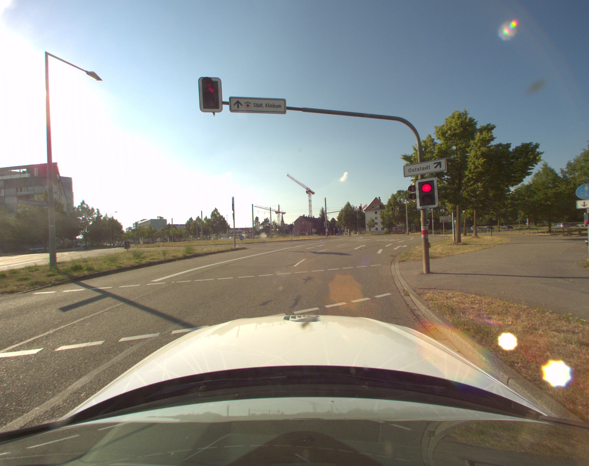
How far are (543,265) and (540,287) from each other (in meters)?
3.73

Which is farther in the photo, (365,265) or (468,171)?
(468,171)

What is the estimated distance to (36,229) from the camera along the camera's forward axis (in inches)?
1800

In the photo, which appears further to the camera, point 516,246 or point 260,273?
point 516,246

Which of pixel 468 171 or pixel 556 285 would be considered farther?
pixel 468 171

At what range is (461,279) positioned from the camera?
20.6 ft

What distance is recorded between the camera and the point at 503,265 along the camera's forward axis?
308 inches

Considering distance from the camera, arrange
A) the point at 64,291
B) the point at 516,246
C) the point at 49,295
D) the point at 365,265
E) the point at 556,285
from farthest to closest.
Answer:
1. the point at 516,246
2. the point at 365,265
3. the point at 64,291
4. the point at 49,295
5. the point at 556,285

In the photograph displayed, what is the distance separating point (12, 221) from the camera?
4564cm

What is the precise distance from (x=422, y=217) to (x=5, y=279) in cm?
7250

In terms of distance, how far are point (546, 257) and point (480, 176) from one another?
28.9 feet

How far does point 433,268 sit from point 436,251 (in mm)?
6278

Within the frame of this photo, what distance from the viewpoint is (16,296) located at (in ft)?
19.7

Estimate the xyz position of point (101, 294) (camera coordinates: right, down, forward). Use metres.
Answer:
(-5.27, 1.65, 5.89)

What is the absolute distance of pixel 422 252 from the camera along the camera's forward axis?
43.2 feet

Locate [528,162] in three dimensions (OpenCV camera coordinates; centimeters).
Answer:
(1326, -395, 1270)

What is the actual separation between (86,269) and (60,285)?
2017 millimetres

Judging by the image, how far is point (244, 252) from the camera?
693 inches

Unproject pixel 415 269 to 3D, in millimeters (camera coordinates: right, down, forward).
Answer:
(4385, 1414, 8303)

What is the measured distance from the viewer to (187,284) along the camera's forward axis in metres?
6.77

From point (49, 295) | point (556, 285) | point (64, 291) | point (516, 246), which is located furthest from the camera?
point (516, 246)

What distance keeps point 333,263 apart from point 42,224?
6531 cm

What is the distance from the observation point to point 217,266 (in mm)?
10562
